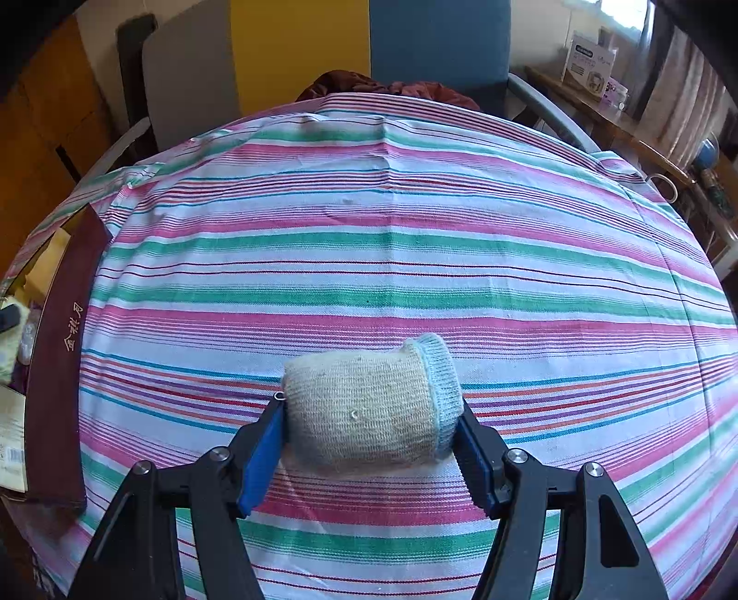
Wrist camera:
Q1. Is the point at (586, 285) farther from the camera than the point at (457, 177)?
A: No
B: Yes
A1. A

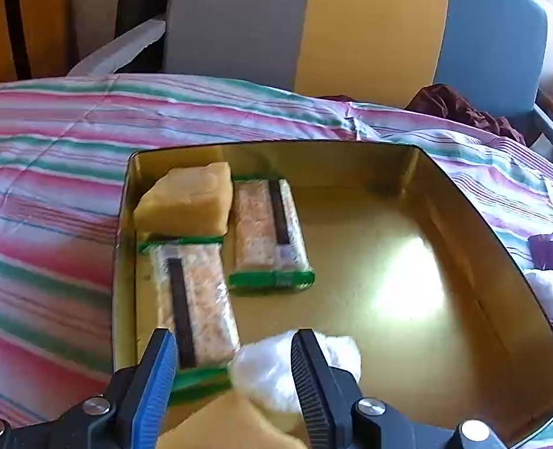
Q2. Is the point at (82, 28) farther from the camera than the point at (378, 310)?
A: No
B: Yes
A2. B

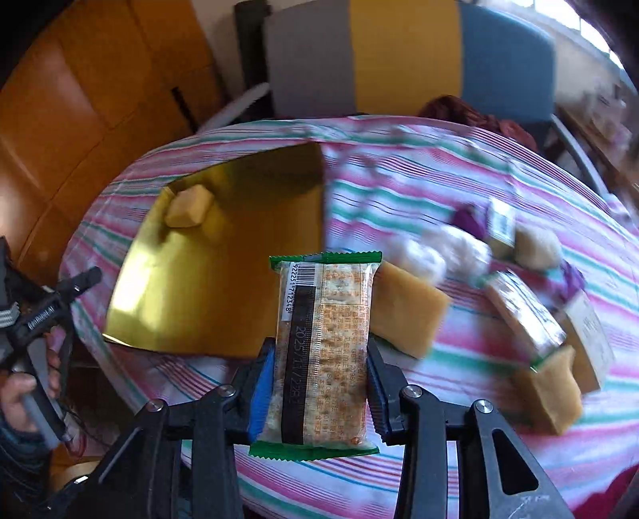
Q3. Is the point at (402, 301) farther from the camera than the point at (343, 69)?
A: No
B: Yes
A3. A

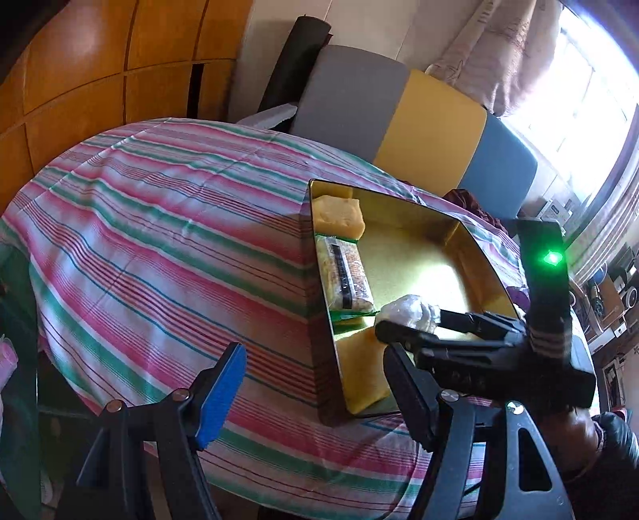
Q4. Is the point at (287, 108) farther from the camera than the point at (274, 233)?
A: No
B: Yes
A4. B

